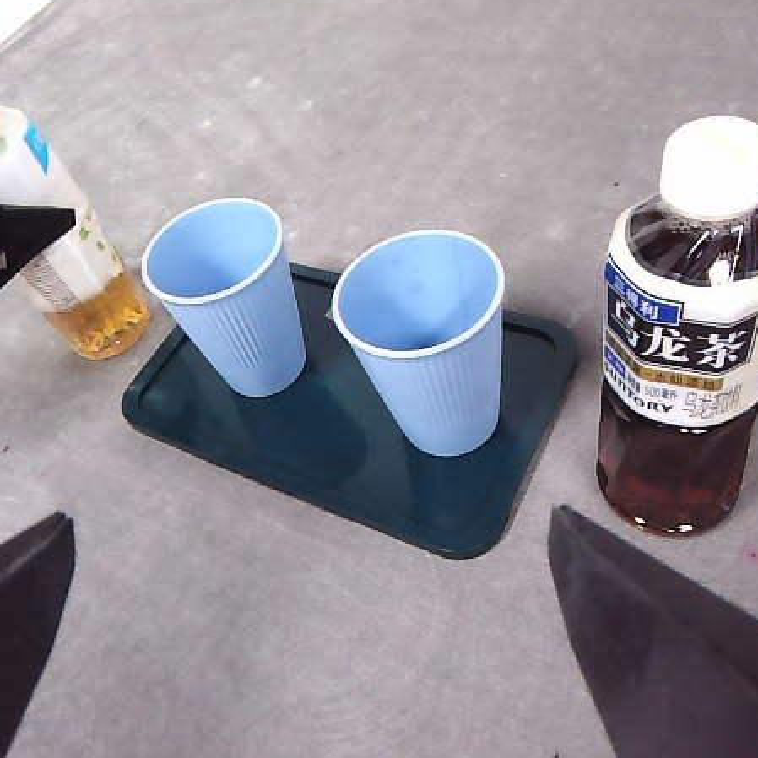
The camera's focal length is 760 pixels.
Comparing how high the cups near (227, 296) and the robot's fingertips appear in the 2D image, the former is higher.
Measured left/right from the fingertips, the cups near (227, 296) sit 45 mm to the left.
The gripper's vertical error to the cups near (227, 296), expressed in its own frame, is 47 mm down.
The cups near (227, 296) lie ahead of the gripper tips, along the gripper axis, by 287 mm.
